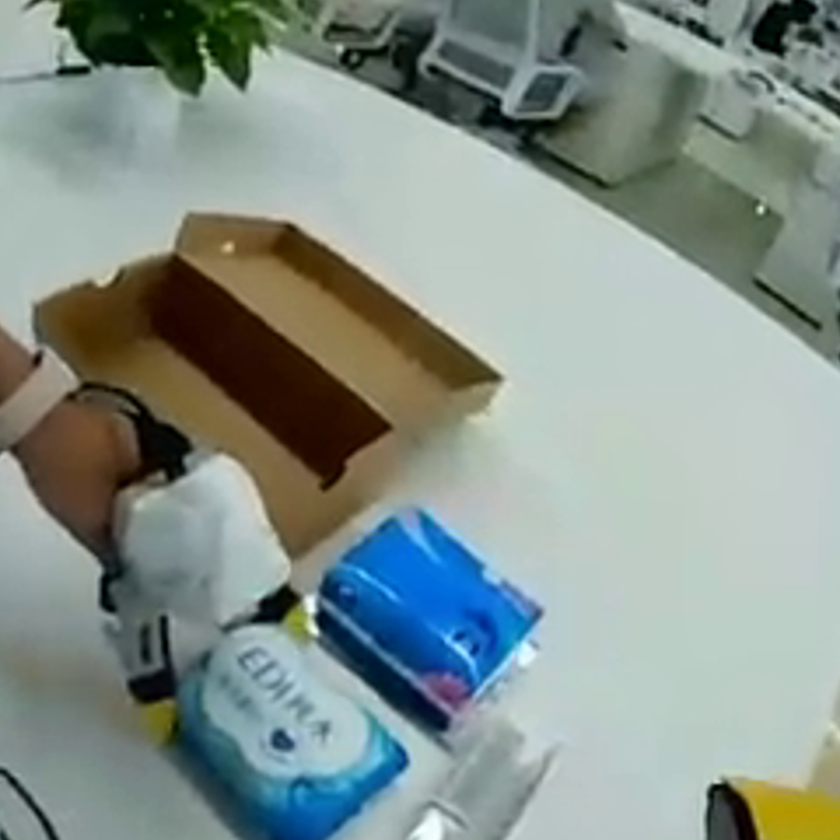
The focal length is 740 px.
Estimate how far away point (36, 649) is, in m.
0.493
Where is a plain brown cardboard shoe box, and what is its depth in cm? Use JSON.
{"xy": [253, 337], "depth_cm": 64.6}
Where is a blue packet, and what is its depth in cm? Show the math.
Location: (418, 617)
Opposite edges: (343, 553), (496, 680)
Size in pixels = sqrt((496 - 343)^2 + (680 - 553)^2) = 199 px
Real size ≈ 14.1 cm
Distance from the camera = focal length * real size / size in pixels = 740 * 14.1 / 199 = 52.4 cm
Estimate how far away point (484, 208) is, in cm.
106.5
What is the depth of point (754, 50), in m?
4.169
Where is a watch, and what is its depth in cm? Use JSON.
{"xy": [50, 383], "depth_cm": 37.6}
